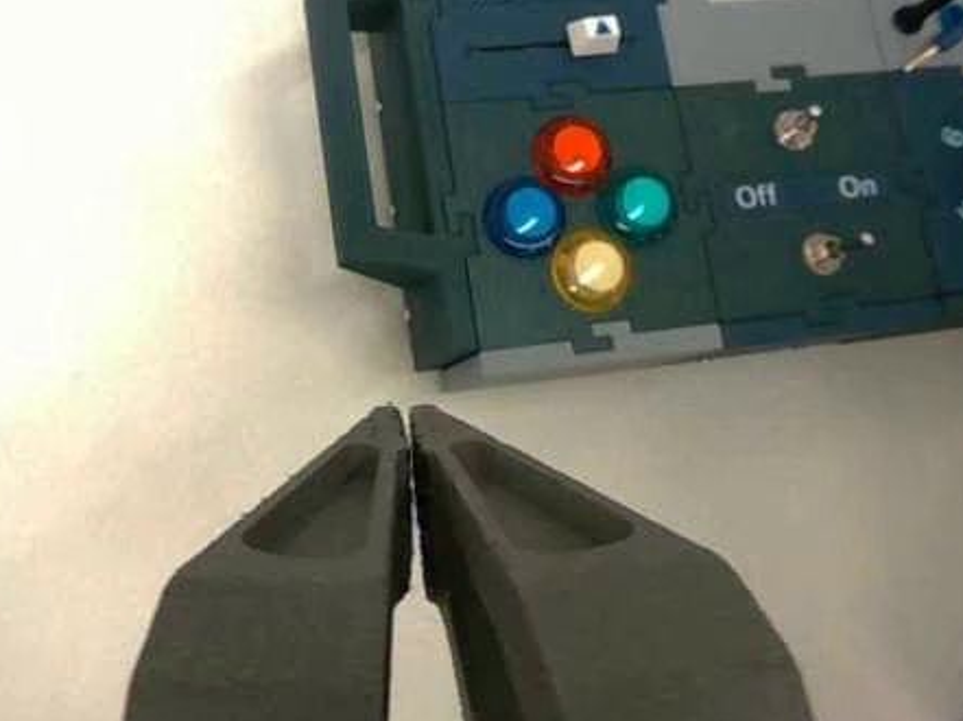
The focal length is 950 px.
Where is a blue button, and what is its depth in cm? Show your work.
Position in the image: (522, 215)
Edges: (492, 192), (551, 244)
Apparent size = √((551 − 492)² + (244 − 192)²) = 79 px
Real size ≈ 3.0 cm
Distance from the camera = focal length × real size ÷ apparent size = 950 × 3.0 ÷ 79 = 36.1 cm
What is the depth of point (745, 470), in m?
0.450
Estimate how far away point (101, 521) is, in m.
0.410
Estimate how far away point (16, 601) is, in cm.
40.0
